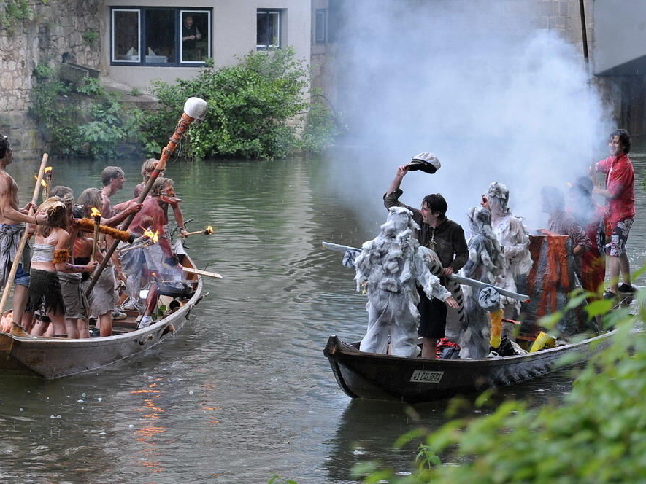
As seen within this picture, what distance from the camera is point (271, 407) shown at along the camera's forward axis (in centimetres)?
1390

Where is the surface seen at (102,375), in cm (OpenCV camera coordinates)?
(-182, 111, 1514)

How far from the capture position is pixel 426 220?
14005 millimetres

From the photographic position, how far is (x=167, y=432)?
41.8ft

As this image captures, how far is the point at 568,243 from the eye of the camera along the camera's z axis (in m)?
16.0

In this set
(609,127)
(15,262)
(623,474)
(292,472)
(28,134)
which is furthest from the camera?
(609,127)

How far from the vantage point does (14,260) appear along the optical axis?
14.5 meters

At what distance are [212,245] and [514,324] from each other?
10946 millimetres

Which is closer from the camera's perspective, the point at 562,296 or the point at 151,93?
the point at 562,296

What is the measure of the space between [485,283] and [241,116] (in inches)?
1361

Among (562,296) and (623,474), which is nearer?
(623,474)

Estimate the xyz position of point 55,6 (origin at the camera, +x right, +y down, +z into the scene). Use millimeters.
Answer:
(-6925, -6085, 47276)

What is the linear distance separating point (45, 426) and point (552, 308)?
5.04m

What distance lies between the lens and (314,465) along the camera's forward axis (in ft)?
38.6

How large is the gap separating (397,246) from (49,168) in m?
3.71

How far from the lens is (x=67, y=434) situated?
12.6 meters

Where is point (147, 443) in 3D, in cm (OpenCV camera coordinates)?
(-118, 136, 1233)

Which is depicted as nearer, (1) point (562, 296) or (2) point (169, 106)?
(1) point (562, 296)

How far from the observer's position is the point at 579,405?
482 centimetres

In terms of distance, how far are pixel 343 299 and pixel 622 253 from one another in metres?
3.14

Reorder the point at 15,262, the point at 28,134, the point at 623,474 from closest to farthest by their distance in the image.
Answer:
the point at 623,474 < the point at 15,262 < the point at 28,134

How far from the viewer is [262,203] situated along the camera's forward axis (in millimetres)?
33531

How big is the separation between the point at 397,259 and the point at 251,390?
2.14 metres
